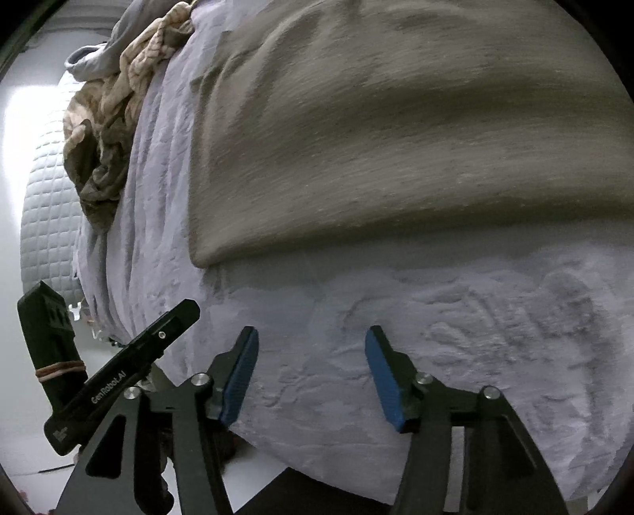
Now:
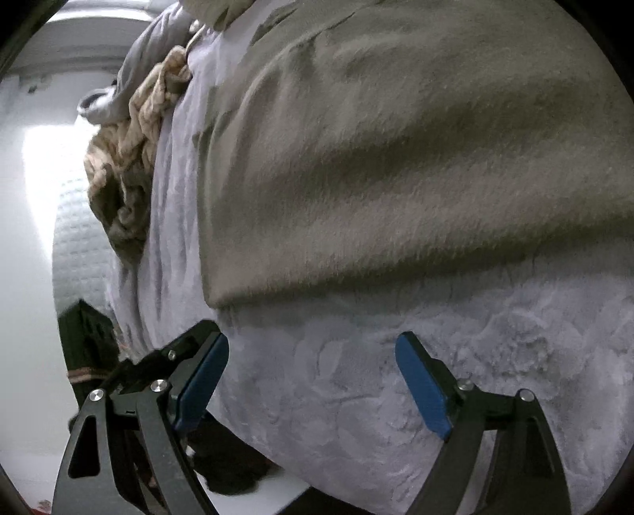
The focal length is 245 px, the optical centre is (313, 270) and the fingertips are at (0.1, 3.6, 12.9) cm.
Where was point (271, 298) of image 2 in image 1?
[285, 249]
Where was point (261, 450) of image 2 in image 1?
[248, 437]
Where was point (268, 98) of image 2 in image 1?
[302, 37]
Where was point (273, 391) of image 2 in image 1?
[271, 366]
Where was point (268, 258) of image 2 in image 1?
[288, 200]
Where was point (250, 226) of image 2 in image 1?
[265, 166]
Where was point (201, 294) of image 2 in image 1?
[185, 252]
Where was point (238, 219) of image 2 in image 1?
[248, 160]
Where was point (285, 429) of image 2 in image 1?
[286, 413]
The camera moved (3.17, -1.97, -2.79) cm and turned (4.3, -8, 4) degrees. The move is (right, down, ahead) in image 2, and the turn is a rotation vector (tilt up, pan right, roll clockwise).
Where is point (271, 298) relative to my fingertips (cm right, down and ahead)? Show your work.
In image 1: (285, 249)
Lens distortion: small
Corrected for the turn = (285, 249) rotated by (-4.3, 8, -4) degrees = (319, 268)
Shift in x = 319 - 271 = 48 px
Pixels from centre = 319 - 313 = 6 px
Depth = (focal length * move right - pixels from centre * move ahead) / shift = (245 * 3.17 - 6 * (-2.79)) / 48 = (776.65 - (-16.74)) / 48 = 793.39 / 48 = 16.5 cm
Right of the camera = (x - centre x) * depth / focal length = (271 - 313) * 16.5 / 245 = -2.8 cm
Down from the camera = (y - centre y) * depth / focal length = (298 - 270) * 16.5 / 245 = 1.9 cm
Offset = (right, down, depth) - fingertips = (-2.8, 1.9, 16.5) - (0.1, 3.6, 12.9) = (-2.9, -1.7, 3.6) cm
If I closed now, would that point be between the fingertips? no
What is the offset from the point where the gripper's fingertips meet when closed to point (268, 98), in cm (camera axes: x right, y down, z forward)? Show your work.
In image 1: (302, 37)
Lens distortion: noticeable, but triangulation still works here
Corrected for the turn = (302, 37) rotated by (-4.3, 8, -4) degrees = (321, 70)
Shift in x = 321 - 268 = 53 px
Pixels from centre = 321 - 313 = 8 px
Depth = (focal length * move right - pixels from centre * move ahead) / shift = (245 * 3.17 - 8 * (-2.79)) / 53 = (776.65 - (-22.32)) / 53 = 798.97 / 53 = 15.1 cm
Right of the camera ≈ -3.5 cm
Down from the camera ≈ -13.1 cm
Offset = (right, down, depth) - fingertips = (-3.5, -13.1, 15.1) - (0.1, 3.6, 12.9) = (-3.6, -16.7, 2.2) cm
If I closed now, would that point be between the fingertips? no
